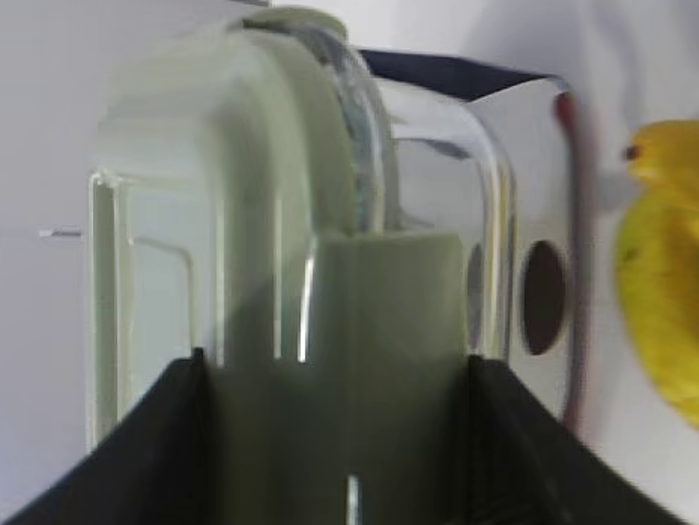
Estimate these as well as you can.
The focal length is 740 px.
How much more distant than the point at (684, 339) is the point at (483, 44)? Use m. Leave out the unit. 0.182
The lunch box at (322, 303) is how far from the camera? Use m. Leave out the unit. 0.096
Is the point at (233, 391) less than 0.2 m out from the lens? yep
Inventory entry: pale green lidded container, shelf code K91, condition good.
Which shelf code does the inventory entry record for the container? Shelf code K91.
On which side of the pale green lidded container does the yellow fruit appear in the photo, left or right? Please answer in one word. Right
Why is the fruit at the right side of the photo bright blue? It is yellow, not blue.
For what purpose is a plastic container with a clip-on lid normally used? Storing or carrying food.
